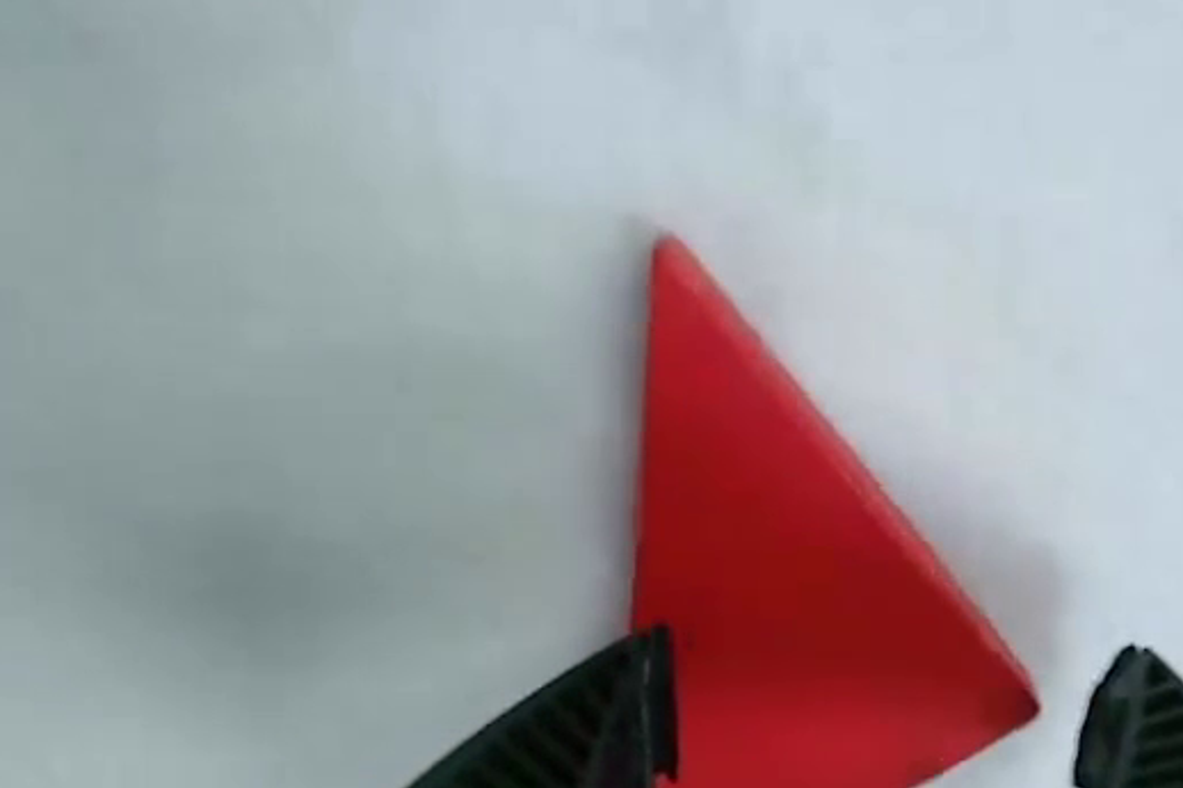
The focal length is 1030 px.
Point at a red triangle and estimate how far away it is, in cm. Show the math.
Position in the image: (843, 677)
Edges: (635, 591), (977, 611)
Size in the image = sqrt((977 - 635)^2 + (611 - 591)^2) = 343 px
True size ≈ 4.0 cm
Distance = focal length * true size / size in the image = 1030 * 4.0 / 343 = 12.0 cm
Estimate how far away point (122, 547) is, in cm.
12.4
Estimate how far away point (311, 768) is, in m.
0.136
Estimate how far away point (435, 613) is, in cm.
12.7
